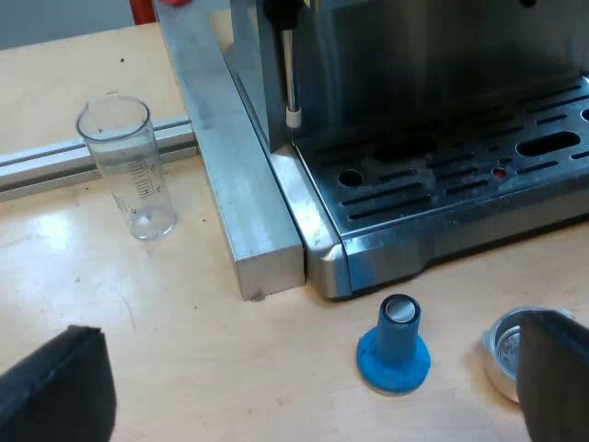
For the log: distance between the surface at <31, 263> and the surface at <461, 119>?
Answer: Around 38.4 cm.
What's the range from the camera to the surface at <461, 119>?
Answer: Around 48.4 cm.
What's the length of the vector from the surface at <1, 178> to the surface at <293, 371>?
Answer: Around 31.8 cm.
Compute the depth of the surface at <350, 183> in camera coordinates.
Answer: Around 44.3 cm.
